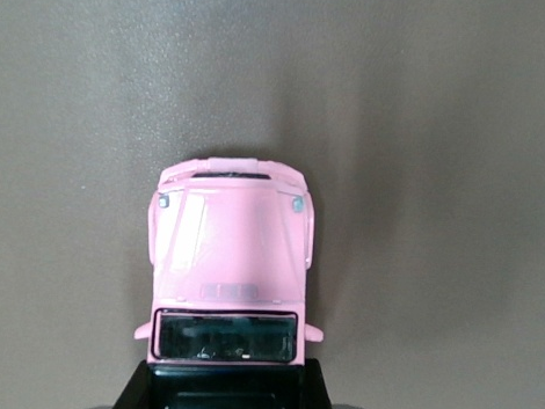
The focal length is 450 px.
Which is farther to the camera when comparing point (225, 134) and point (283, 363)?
point (225, 134)

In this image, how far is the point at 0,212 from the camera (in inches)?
6.14

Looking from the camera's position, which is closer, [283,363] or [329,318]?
[283,363]

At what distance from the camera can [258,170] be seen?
0.458ft

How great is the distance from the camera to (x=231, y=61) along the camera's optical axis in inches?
5.69

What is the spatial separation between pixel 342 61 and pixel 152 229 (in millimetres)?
80

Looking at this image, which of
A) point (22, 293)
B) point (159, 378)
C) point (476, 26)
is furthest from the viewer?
point (22, 293)

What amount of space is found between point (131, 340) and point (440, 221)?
122mm

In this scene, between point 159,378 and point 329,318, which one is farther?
point 329,318

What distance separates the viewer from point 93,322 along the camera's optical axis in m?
0.167

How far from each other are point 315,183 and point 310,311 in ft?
0.158

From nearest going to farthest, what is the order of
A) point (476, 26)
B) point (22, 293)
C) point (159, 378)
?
point (159, 378), point (476, 26), point (22, 293)

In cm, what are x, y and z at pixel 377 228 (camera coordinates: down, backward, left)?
(0.9, -15.9, -3.7)

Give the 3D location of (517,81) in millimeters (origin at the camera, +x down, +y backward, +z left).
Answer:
(-40, -147, -79)

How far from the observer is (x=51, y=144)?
0.150m

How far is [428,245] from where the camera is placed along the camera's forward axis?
0.160 meters

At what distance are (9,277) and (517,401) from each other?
0.658 feet

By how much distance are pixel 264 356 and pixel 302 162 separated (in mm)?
64

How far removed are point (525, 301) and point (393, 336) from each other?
0.162ft

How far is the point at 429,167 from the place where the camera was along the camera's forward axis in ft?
0.504

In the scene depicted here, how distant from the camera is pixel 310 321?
16.8cm

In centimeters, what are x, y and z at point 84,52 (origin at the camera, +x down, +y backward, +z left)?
(-4.9, -14.3, 6.1)

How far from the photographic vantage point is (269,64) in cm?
14.5
